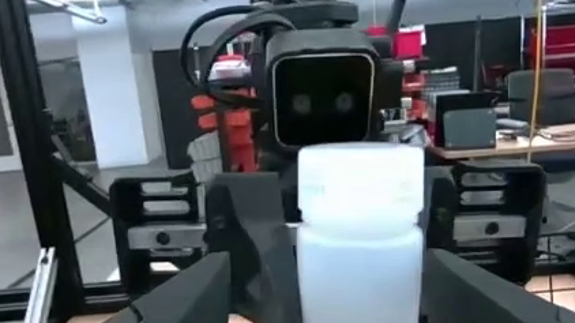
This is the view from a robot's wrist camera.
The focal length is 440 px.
* **end-effector offset to the small white bottle near (360, 177):** 0.7 centimeters right, 2.3 centimeters up and 0.1 centimeters forward.
